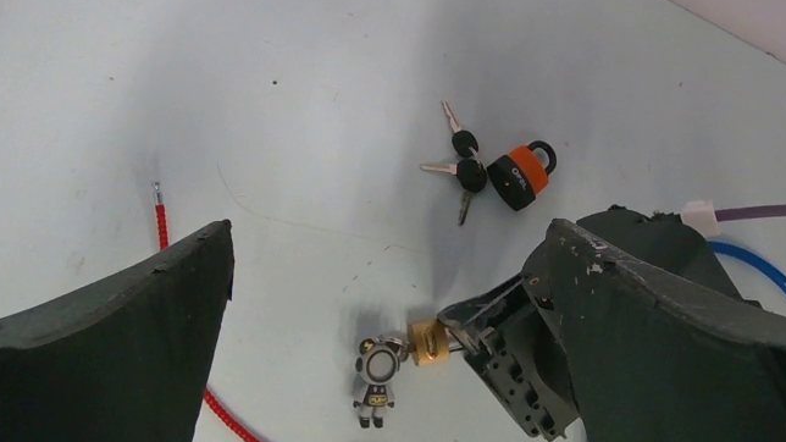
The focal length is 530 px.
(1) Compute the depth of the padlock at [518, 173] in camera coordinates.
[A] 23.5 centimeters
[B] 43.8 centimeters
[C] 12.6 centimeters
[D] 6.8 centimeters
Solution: B
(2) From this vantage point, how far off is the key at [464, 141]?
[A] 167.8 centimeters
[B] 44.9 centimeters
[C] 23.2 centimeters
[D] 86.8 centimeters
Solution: B
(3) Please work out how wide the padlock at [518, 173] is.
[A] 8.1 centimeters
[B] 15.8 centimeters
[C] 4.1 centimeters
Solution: C
